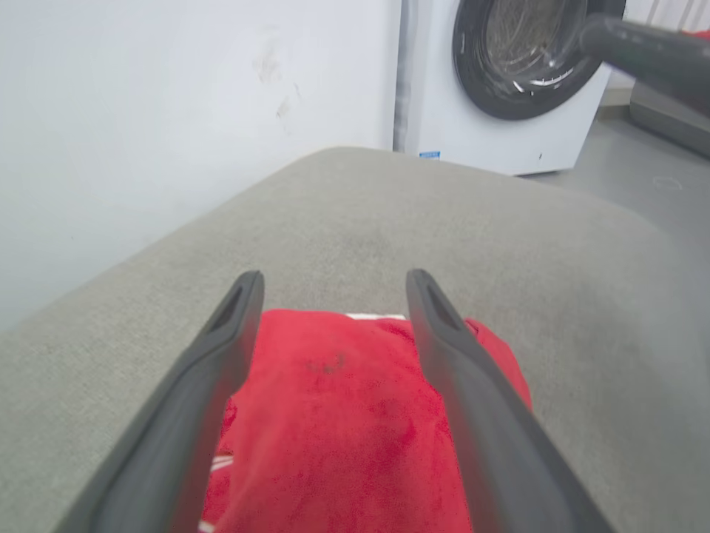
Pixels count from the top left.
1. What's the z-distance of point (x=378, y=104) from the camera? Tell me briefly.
The depth of point (x=378, y=104) is 82.5 cm.
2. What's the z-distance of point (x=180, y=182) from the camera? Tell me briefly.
The depth of point (x=180, y=182) is 52.3 cm.
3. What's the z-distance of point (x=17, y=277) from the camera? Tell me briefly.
The depth of point (x=17, y=277) is 40.4 cm.
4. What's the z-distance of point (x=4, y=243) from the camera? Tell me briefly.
The depth of point (x=4, y=243) is 38.3 cm.
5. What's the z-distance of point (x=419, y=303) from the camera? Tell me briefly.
The depth of point (x=419, y=303) is 9.3 cm.
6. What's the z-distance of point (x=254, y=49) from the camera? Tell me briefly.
The depth of point (x=254, y=49) is 54.1 cm.
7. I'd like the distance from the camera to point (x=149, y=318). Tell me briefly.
Point (x=149, y=318) lies at roughly 30.5 cm from the camera.
